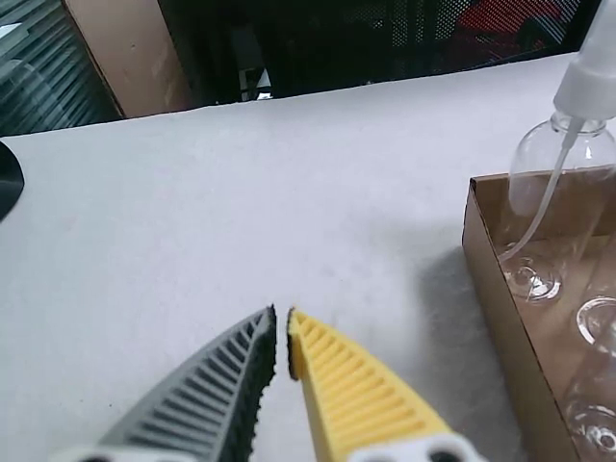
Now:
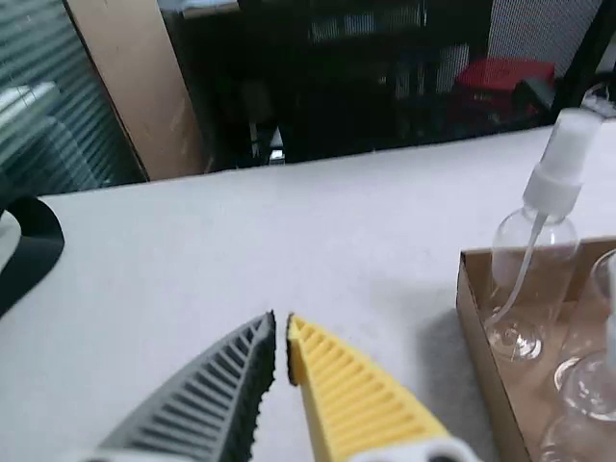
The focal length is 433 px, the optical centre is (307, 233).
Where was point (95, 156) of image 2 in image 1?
[72, 102]
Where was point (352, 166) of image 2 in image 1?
[346, 99]
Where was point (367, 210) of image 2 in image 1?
[362, 144]
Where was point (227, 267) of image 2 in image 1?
[205, 205]
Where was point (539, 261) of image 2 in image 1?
[566, 182]
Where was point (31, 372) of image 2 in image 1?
out of view
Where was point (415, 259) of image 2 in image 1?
[415, 195]
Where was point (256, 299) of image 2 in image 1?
[237, 240]
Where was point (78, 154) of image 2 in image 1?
[52, 99]
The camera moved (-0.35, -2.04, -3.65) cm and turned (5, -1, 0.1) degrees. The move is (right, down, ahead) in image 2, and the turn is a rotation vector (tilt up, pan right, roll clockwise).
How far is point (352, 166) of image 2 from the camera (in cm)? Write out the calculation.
Same point in image 1: (346, 99)
Lens distortion: small
Without the rotation = (346, 99) rotated by (-5, 1, -0.1) degrees = (352, 139)
Parallax in y = 139 - 166 = -27 px
Pixels from centre = 139 - 233 = -94 px
Depth = (focal length · move down - pixels from centre · move ahead) / parallax = (433 · (-2.04) - (-94) · (-3.65)) / (-27) = (-883.32 - 343.1) / (-27) = -1226.42 / (-27) = 45.4 cm
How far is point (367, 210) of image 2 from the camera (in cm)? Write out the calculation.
Same point in image 1: (362, 144)
Lens distortion: small
Without the rotation = (362, 144) rotated by (-5, 1, -0.1) degrees = (369, 183)
Parallax in y = 183 - 210 = -27 px
Pixels from centre = 183 - 233 = -50 px
Depth = (focal length · move down - pixels from centre · move ahead) / parallax = (433 · (-2.04) - (-50) · (-3.65)) / (-27) = (-883.32 - 182.5) / (-27) = -1065.82 / (-27) = 39.5 cm
